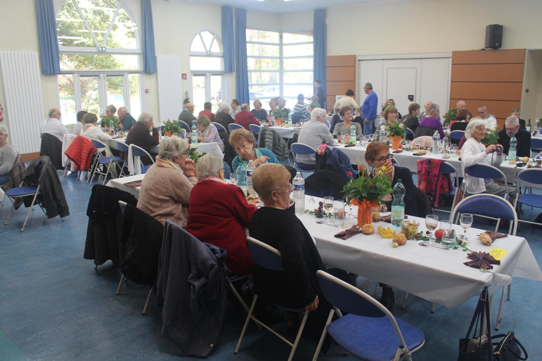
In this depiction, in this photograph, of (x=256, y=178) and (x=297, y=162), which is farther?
(x=297, y=162)

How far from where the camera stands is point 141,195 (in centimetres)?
356

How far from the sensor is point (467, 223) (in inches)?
109

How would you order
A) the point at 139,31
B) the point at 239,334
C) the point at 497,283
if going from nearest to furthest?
the point at 497,283 → the point at 239,334 → the point at 139,31

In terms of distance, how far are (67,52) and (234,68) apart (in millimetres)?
4997

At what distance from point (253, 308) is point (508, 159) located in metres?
4.04

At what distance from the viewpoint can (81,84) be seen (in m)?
10.8

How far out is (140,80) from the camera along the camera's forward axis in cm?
1183

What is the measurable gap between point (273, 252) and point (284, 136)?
6918mm

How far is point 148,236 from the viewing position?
10.4 feet

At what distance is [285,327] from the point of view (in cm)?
317

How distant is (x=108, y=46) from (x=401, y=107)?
8069mm

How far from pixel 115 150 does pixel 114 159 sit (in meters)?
0.58

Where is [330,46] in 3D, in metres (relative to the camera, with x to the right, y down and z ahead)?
(1.85, -4.16, 13.75)

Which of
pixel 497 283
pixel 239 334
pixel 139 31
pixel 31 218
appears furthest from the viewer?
pixel 139 31

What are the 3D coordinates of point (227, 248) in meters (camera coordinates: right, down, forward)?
(-0.29, 0.46, 3.01)

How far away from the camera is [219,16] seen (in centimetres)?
1313

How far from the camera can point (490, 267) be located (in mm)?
2402

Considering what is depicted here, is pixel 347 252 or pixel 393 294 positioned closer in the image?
pixel 347 252

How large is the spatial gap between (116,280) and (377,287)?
2.32m

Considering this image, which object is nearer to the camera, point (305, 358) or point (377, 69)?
point (305, 358)

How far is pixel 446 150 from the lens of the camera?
19.8 feet

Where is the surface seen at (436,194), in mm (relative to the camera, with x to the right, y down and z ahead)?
(1945, 164, 5207)
